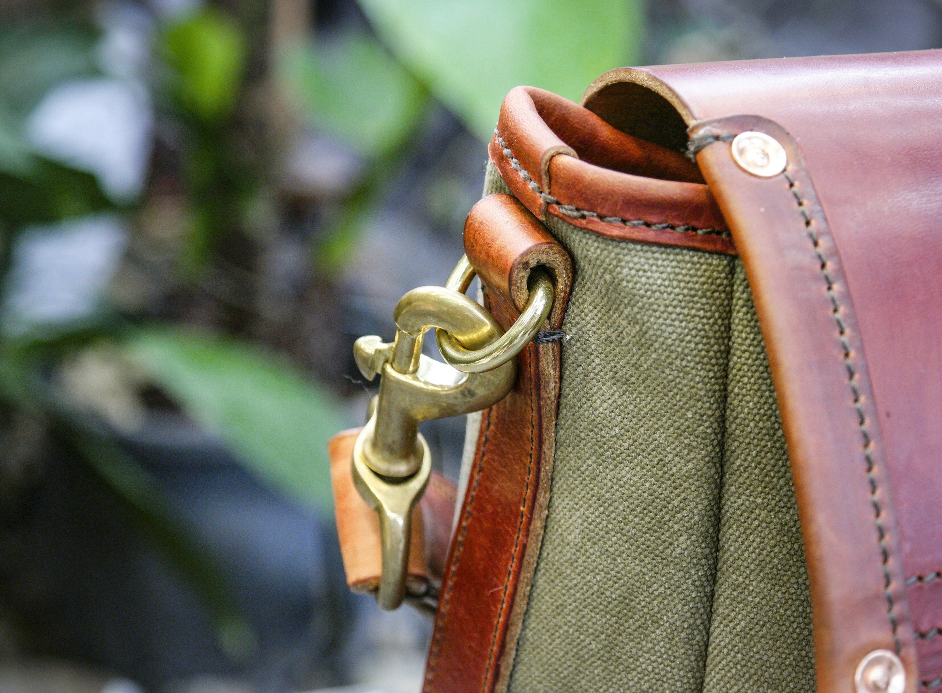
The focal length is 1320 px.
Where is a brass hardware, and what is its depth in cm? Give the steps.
Pixel: (415, 403)
Endpoints: (378, 602), (448, 291)
Apparent size = sqrt((448 - 378)**2 + (602 - 291)**2) = 319 px
Real size ~ 6.9 cm
Depth = focal length * real size / apparent size = 1320 * 6.9 / 319 = 28.6 cm
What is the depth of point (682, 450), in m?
0.258
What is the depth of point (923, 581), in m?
0.231
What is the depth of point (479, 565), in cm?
29.2
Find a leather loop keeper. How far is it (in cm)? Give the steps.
Pixel: (367, 526)
Endpoints: (328, 450), (439, 579)
Apparent size = sqrt((439 - 328)**2 + (579 - 450)**2) = 170 px
Real size ~ 4.0 cm
Depth = focal length * real size / apparent size = 1320 * 4.0 / 170 = 31.1 cm
